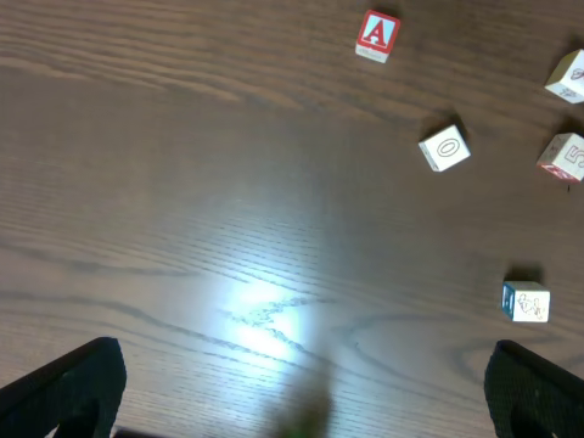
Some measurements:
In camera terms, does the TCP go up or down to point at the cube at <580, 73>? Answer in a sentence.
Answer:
Move the hand up.
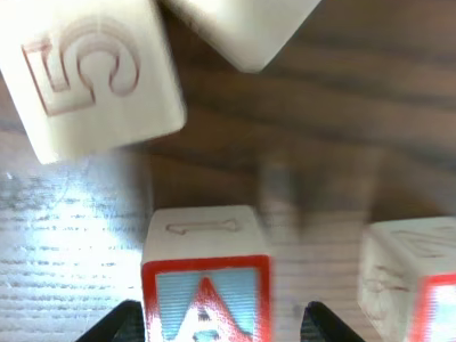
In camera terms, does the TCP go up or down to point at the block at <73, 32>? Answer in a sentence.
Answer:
Move the hand up.
